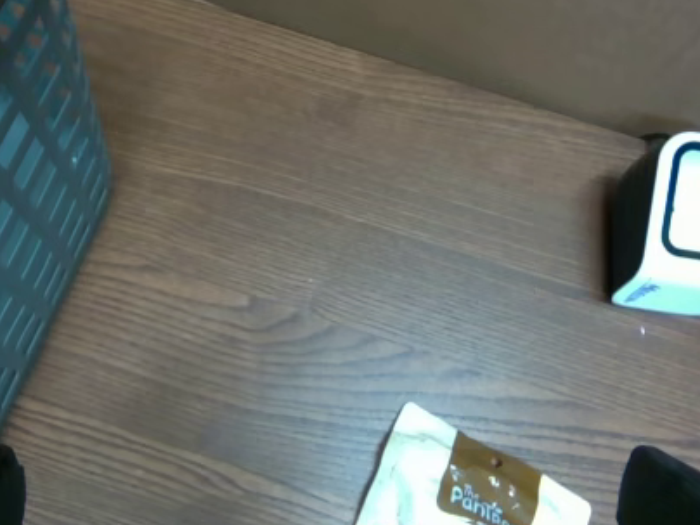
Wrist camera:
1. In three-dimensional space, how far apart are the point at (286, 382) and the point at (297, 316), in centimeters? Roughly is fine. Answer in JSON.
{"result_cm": 5}
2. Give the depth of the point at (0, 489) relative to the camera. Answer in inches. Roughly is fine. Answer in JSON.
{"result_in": 3}
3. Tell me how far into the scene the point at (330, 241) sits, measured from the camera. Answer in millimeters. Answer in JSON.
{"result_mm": 457}
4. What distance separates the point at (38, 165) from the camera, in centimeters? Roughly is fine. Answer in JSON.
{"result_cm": 29}
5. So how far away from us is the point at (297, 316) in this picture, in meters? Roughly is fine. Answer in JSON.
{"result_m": 0.43}
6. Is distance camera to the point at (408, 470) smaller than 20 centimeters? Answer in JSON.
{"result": false}
